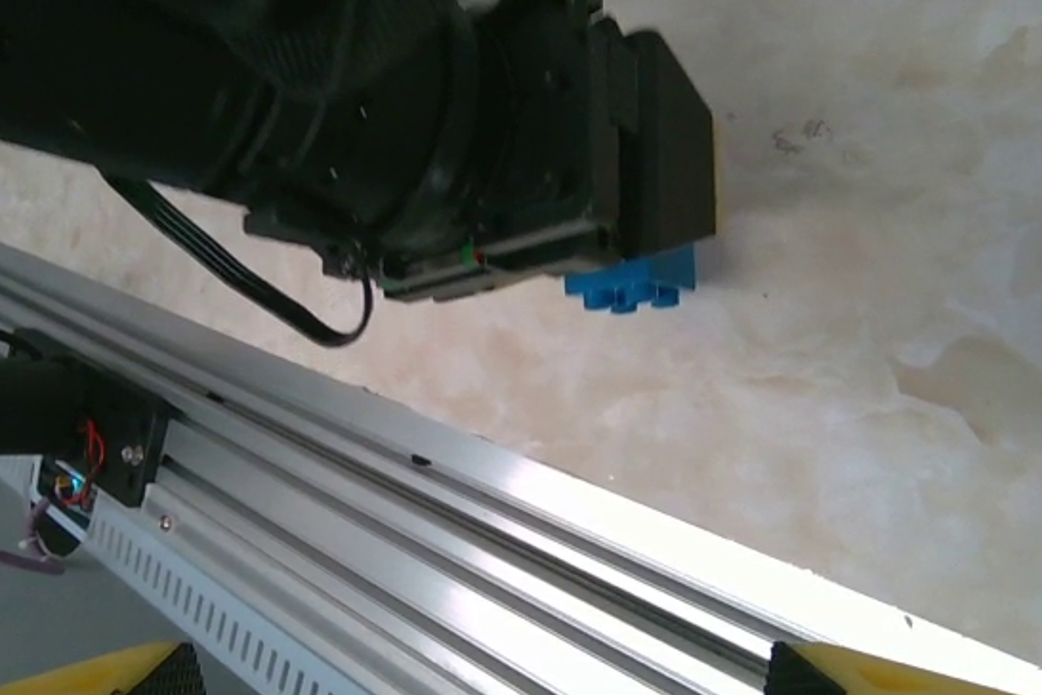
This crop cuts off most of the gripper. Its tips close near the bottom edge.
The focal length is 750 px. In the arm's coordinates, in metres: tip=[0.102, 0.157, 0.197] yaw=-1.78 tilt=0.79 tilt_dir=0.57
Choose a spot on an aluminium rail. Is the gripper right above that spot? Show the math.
Aluminium rail: at (500, 524)
Spot straight below the gripper: (809, 539)
Offset right in the image ≈ -0.124 m
Offset up in the image ≈ -0.001 m
Image right, in the arm's axes = (cos(yaw), sin(yaw)) = (cos(-1.78), sin(-1.78)) = (-0.208, -0.978)
Image up, in the arm's axes = (-sin(yaw), cos(yaw)) = (0.978, -0.208)
Move = offset right × image right + offset up × image up = -0.124 × (-0.208, -0.978) + (-0.001) × (0.978, -0.208) = (0.025, 0.121) m
Goal = tip + move = (0.102, 0.157) + (0.025, 0.121) = (0.127, 0.278) m
Length of the move = √(0.025² + 0.121²) = 0.124 m
Lined up (within 0.02 m)? 0.124 ≥ 0.02, so no
